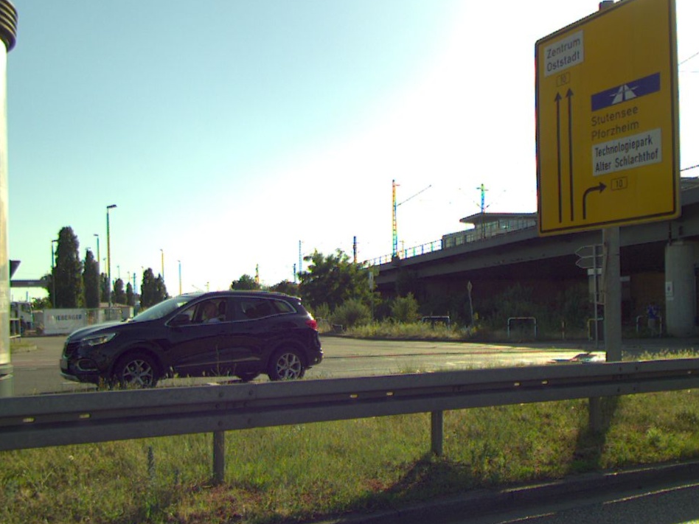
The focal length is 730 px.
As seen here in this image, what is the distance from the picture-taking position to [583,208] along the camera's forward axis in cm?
1087

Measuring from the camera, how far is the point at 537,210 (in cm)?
1167

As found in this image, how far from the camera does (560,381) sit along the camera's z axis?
6.54 metres

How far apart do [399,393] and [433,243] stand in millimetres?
62706

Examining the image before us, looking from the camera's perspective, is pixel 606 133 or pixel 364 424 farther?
pixel 606 133

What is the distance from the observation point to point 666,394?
858 cm

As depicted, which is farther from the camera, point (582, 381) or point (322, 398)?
point (582, 381)

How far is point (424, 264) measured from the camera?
76480 mm

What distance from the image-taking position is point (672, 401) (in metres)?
8.19

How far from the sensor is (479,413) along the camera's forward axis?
22.3 feet

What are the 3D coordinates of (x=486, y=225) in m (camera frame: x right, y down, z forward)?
(10.40, -2.67, 56.62)

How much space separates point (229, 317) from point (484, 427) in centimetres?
615

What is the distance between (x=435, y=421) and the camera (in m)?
6.36

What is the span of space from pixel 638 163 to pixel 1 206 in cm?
806

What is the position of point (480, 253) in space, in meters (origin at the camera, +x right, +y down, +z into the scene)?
(11.09, -0.61, 62.75)

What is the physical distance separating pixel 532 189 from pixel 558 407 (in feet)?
15.1

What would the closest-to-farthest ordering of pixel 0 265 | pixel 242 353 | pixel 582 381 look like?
pixel 582 381 → pixel 0 265 → pixel 242 353

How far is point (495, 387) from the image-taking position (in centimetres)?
612

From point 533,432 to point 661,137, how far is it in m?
4.83

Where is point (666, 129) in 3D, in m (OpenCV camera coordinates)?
(4.16, -1.66, 9.90)

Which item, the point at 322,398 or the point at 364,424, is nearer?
the point at 322,398

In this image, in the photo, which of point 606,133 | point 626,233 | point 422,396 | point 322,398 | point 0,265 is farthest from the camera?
point 626,233

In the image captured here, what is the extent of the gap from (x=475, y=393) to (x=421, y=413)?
5.81ft
